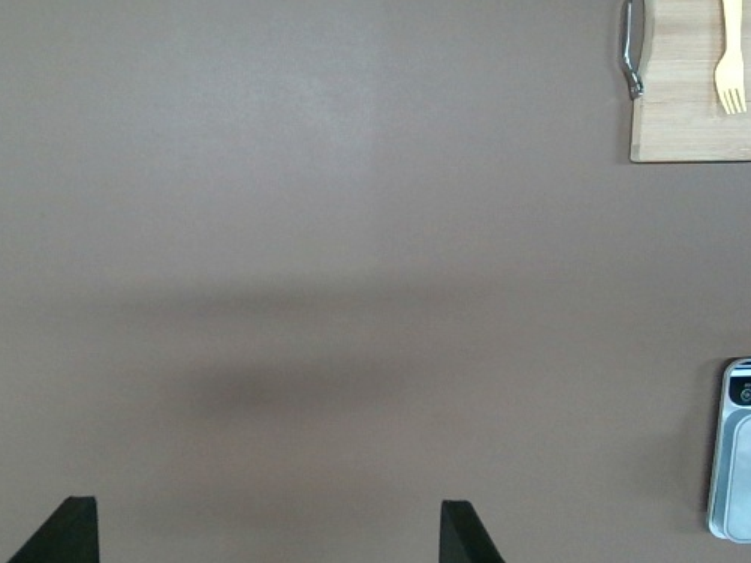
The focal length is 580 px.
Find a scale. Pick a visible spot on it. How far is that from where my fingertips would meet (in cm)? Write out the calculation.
Where the fingertips would meet: pixel (271, 513), depth ≈ 16.4 cm
Scale: pixel (745, 508), depth ≈ 60.5 cm
Ahead = object depth - fingertip depth = 60.5 - 16.4 = 44.1 cm
Right of the fingertips ≈ 46.9 cm
Down from the fingertips ≈ 16.3 cm
Straight-line distance = √(ahead² + right² + down²) = √(44.1² + 46.9² + 16.3²) = 66.4 cm
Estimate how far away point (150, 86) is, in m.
0.536
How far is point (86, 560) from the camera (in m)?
0.146
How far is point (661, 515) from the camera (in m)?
0.636
